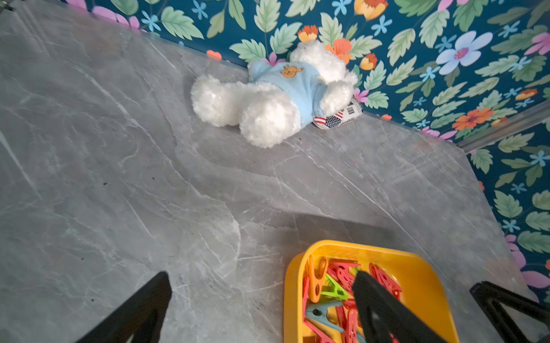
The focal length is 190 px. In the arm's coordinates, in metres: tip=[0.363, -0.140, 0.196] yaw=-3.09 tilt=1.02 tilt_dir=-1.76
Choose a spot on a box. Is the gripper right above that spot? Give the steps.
Box: at (293, 284)
Spot straight below the gripper: (215, 284)
Gap right in the picture ≈ 0.086 m
Gap up in the picture ≈ -0.001 m
Picture right, in the arm's axes = (cos(yaw), sin(yaw)) = (cos(-3.09), sin(-3.09)) = (-0.999, -0.052)
Picture up, in the arm's axes = (-sin(yaw), cos(yaw)) = (0.052, -0.999)
Move = gap right × picture right + gap up × picture up = 0.086 × (-0.999, -0.052) + (-0.001) × (0.052, -0.999) = (-0.086, -0.003) m
New position = tip + move = (0.363, -0.140) + (-0.086, -0.003) = (0.277, -0.143) m
Distance to move = √((-0.086)² + (-0.003)²) = 0.086 m
Lined up (within 0.02 m)? 0.086 ≥ 0.02, so no
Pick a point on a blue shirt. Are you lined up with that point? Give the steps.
Blue shirt: at (305, 87)
Spot straight below the gripper: (215, 284)
Gap right in the picture ≈ 0.096 m
Gap up in the picture ≈ 0.260 m
Picture right, in the arm's axes = (cos(yaw), sin(yaw)) = (cos(-3.09), sin(-3.09)) = (-0.999, -0.052)
Picture up, in the arm's axes = (-sin(yaw), cos(yaw)) = (0.052, -0.999)
Move = gap right × picture right + gap up × picture up = 0.096 × (-0.999, -0.052) + 0.260 × (0.052, -0.999) = (-0.082, -0.265) m
New position = tip + move = (0.363, -0.140) + (-0.082, -0.265) = (0.281, -0.405) m
Distance to move = √((-0.082)² + (-0.265)²) = 0.277 m
Lined up (within 0.02 m)? 0.277 ≥ 0.02, so no
